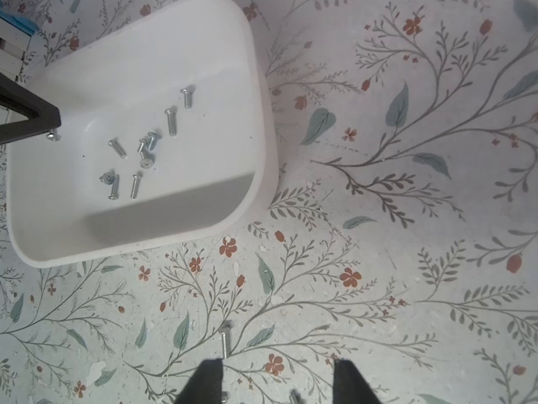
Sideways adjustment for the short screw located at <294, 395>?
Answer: 14 millimeters to the right.
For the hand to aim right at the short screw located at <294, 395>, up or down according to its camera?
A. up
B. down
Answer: B
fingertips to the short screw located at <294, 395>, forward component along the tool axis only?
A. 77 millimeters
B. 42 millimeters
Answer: A
